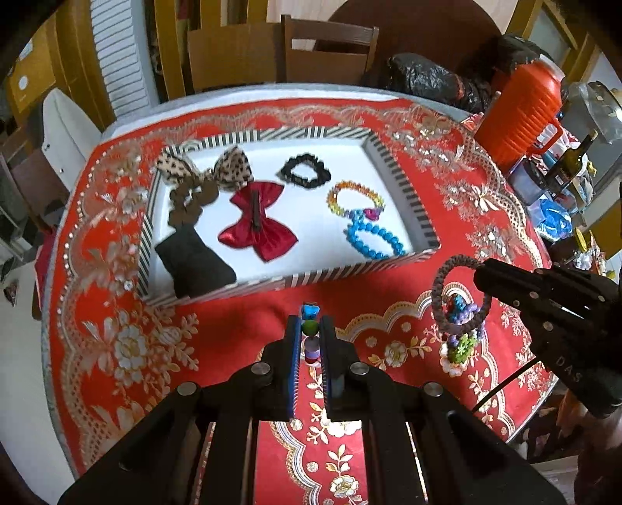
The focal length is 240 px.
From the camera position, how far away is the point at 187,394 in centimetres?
5.9

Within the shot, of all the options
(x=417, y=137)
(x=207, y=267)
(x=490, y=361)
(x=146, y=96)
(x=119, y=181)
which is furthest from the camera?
(x=146, y=96)

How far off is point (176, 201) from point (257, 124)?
8.84 inches

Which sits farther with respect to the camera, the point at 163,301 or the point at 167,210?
the point at 167,210

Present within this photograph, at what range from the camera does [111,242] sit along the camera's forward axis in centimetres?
23.6

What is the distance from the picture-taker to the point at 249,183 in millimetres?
273

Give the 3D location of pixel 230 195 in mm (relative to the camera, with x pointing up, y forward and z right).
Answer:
(83, 285, -103)

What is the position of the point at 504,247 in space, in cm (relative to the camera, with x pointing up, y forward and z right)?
(2.4, 32.4, 34.4)

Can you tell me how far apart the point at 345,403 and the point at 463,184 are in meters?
0.464

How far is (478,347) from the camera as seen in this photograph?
23.8 centimetres

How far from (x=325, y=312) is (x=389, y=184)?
0.212m

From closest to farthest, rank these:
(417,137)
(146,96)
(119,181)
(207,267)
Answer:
(207,267) < (119,181) < (417,137) < (146,96)

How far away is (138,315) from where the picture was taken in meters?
0.206

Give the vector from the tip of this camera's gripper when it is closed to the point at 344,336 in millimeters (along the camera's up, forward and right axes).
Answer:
(-41, 99, 33)

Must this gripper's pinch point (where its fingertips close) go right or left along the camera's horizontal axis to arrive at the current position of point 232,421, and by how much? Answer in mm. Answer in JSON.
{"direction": "left", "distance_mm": 21}

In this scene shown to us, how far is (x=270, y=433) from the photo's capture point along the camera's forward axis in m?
0.177

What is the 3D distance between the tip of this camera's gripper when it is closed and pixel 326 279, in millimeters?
116

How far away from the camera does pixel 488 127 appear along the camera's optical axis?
13.95 inches

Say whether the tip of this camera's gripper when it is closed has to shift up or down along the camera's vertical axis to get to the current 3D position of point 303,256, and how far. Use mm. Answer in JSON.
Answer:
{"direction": "up", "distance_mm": 40}

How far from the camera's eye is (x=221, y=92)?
425 mm

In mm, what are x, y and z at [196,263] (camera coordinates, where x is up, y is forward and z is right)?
(-3, 193, -101)

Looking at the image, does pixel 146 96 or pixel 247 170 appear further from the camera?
pixel 146 96

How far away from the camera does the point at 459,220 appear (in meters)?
0.329

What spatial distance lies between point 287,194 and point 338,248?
0.097m

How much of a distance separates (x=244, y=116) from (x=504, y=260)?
537mm

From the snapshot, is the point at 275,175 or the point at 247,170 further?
the point at 275,175

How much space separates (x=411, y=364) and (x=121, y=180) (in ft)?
1.590
